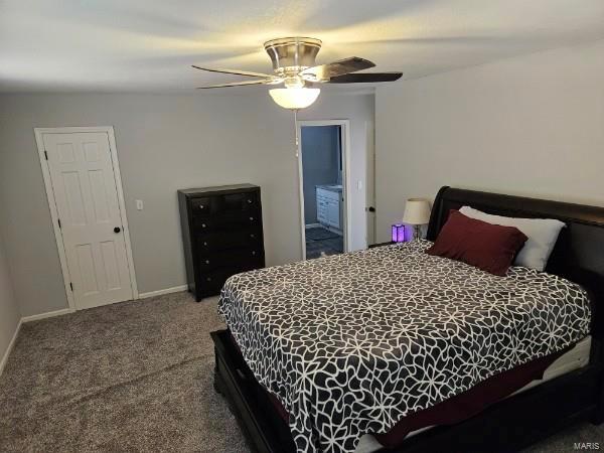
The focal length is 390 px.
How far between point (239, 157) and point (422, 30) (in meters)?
3.16

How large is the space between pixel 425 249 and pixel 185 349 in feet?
7.26

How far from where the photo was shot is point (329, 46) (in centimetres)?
220

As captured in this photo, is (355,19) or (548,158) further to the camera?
(548,158)

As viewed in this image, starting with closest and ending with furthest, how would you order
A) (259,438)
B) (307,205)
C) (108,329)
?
(259,438)
(108,329)
(307,205)

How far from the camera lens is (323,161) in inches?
296

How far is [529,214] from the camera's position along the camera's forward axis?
2.82 metres

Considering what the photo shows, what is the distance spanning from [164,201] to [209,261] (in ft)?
2.87

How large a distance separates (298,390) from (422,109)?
9.99 feet

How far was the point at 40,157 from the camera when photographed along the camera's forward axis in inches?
154

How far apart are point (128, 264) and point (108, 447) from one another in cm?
246

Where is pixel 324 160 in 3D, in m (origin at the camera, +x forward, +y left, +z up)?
(7.53, -0.43, 1.26)

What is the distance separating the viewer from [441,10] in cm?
162

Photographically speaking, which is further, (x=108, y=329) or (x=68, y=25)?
(x=108, y=329)

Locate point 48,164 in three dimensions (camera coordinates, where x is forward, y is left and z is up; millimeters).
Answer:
(3949, 2541, 621)

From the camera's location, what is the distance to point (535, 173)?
2.90 m

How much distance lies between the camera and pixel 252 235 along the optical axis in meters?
4.55

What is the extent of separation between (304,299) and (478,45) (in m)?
1.87

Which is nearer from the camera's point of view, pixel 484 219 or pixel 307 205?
pixel 484 219

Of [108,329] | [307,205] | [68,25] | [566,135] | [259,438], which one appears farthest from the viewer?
[307,205]

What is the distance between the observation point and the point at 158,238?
15.0 ft

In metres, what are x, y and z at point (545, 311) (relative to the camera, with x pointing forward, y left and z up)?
(2.17, -1.34, -0.47)

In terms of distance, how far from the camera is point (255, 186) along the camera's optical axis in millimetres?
4508
